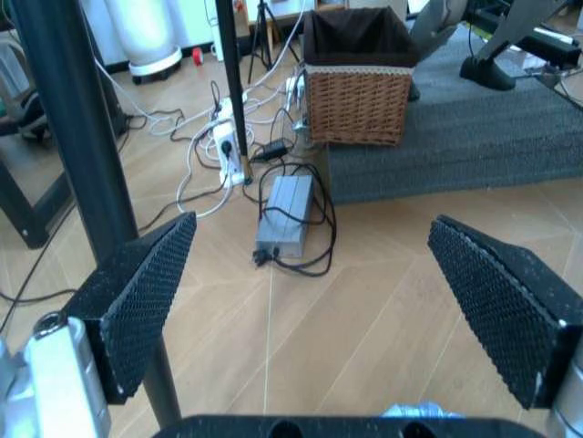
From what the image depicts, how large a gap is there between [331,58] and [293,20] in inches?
56.51

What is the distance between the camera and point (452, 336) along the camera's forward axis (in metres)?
0.63

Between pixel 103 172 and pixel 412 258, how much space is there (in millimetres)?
714

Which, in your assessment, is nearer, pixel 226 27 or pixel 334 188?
pixel 226 27

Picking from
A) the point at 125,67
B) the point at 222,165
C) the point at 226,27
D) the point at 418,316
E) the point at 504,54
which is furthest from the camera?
the point at 125,67

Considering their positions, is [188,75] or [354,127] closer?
[354,127]

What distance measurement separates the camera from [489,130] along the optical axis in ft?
2.93

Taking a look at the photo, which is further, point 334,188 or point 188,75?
point 188,75

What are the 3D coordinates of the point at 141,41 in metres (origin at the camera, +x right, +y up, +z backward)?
(-1.014, 0.910, -2.015)

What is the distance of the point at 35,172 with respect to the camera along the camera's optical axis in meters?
1.47

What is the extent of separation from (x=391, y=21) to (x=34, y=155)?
1847mm

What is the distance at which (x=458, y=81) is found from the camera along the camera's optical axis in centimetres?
113.2

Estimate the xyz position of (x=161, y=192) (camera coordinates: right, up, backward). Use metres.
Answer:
(-0.511, 0.083, -1.178)

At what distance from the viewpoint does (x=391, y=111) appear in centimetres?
87.7

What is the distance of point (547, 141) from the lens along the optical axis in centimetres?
84.0

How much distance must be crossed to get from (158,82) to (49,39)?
2.15m

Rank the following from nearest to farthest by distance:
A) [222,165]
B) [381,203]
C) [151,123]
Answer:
1. [381,203]
2. [222,165]
3. [151,123]

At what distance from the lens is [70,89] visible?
0.24 m

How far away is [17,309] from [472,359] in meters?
1.22

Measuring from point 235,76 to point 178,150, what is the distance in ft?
2.01

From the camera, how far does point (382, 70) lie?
2.691 ft

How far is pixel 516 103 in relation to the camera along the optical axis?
96.6cm

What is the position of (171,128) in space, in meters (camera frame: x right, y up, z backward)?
(-0.626, 0.362, -1.565)
